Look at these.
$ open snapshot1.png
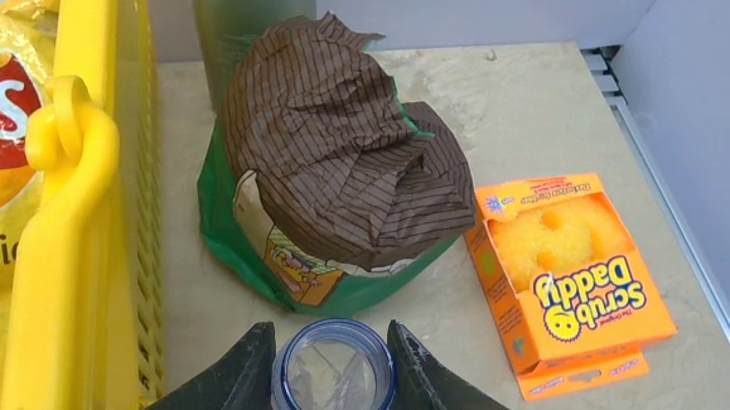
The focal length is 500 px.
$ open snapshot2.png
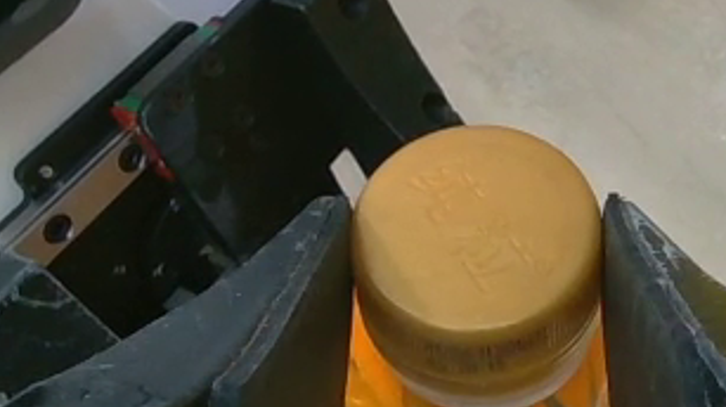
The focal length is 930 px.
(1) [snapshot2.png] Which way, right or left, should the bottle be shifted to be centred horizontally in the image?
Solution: left
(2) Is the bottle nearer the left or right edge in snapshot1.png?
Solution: left
